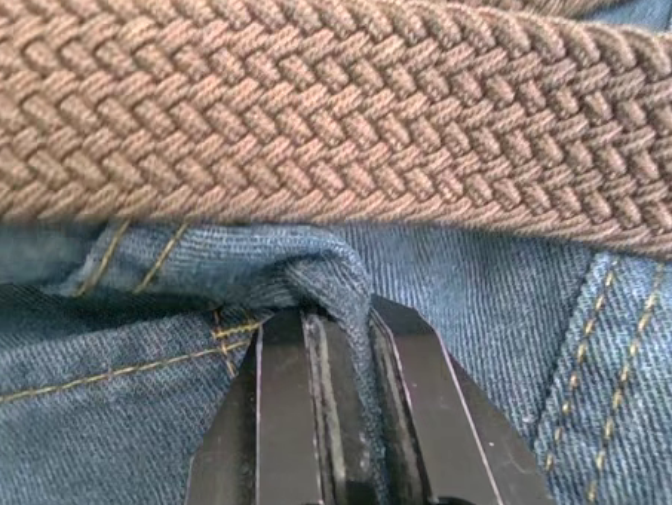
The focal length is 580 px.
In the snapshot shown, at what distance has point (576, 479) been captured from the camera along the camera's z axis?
8.4cm

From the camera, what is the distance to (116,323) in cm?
9.4

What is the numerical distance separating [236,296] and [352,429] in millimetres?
31

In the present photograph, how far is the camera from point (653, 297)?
0.09 m

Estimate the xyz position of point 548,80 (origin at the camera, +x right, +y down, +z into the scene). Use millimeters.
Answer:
(30, -24, 85)

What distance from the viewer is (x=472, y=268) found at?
10.1 cm

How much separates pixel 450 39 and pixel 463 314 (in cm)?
4.4

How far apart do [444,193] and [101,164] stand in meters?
0.05

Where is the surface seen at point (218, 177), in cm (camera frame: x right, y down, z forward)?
(-1.6, -1.0, 7.9)

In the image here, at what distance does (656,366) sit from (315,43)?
0.224ft

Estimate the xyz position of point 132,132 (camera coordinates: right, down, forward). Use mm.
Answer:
(-27, -16, 75)

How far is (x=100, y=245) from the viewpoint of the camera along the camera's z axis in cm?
8.2

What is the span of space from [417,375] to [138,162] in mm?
46

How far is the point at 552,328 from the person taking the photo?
94 millimetres

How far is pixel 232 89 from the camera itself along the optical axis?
0.254 ft

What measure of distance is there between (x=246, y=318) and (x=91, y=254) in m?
0.03

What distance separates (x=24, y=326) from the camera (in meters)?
0.09

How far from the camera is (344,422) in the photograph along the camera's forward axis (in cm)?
6.7
